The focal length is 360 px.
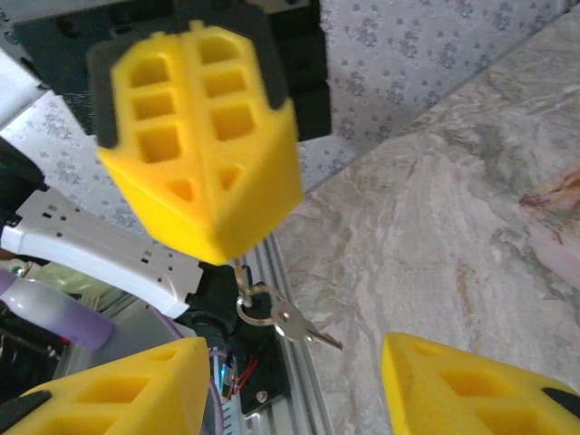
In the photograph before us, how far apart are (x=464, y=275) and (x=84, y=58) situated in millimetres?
408

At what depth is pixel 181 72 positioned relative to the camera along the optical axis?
0.095 metres

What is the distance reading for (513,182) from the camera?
17.44 inches

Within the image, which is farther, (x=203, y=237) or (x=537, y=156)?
(x=537, y=156)

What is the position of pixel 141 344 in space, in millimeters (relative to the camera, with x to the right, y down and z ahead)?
(-287, 244, 676)

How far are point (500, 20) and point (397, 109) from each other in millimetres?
239

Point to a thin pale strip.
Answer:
(238, 270)

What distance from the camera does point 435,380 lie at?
67mm

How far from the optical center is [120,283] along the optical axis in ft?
1.270

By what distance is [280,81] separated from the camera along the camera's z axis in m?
0.093

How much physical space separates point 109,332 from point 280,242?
1.441ft

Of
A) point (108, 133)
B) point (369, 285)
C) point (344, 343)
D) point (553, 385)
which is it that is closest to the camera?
point (553, 385)

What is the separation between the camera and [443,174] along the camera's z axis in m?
0.520

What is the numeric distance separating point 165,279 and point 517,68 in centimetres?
63.1

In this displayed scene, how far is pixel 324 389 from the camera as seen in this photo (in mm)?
408

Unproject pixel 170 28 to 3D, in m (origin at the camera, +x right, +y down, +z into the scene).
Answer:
(-0.039, -0.061, 0.112)

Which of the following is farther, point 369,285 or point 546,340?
point 369,285

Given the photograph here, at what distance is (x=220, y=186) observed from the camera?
8.2 cm
